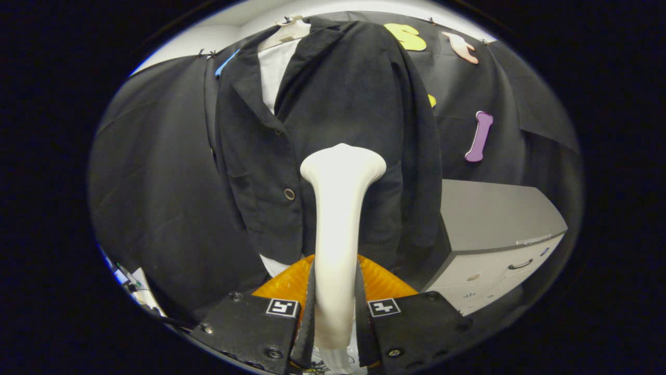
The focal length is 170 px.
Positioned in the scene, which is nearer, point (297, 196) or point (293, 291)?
point (293, 291)

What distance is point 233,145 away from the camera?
11.27 inches

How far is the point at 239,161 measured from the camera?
29.8cm

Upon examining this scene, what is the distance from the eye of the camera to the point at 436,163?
0.767 ft

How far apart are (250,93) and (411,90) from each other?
0.924 ft

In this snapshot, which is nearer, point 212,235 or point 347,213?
point 347,213

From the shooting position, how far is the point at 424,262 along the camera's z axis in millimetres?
333

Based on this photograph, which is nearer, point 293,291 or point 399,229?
point 293,291

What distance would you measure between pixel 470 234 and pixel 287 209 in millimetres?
352

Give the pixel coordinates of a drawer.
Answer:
[494,245]

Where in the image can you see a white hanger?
(287, 28)

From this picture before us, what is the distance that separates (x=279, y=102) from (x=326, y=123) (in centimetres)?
9.2

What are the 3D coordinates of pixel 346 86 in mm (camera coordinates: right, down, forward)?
(13, -176, 202)

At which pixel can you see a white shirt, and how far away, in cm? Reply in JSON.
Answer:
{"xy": [274, 73], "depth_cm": 21.4}

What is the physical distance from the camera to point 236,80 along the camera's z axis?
0.715 feet

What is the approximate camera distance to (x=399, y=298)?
0.208 feet

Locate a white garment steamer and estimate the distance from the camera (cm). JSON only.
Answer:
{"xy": [338, 208], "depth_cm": 13.1}

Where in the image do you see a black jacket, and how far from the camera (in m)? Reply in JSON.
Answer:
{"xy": [333, 109], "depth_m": 0.220}

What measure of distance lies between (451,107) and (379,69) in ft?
1.833

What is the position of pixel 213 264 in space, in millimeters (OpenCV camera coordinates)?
(-835, 575, 767)

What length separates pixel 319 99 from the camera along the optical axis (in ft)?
0.705

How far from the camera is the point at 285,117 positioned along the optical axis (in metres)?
0.235
